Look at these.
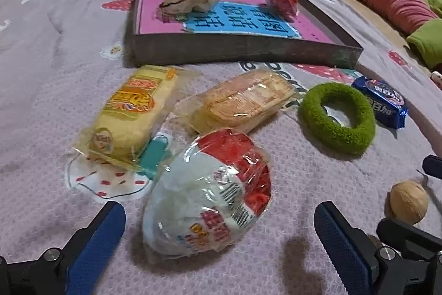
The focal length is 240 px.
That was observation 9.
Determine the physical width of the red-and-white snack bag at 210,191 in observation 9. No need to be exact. ~5 centimetres
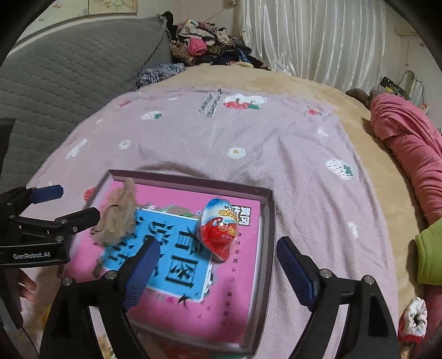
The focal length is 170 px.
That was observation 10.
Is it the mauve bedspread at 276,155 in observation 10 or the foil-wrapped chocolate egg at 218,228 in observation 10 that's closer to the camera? The foil-wrapped chocolate egg
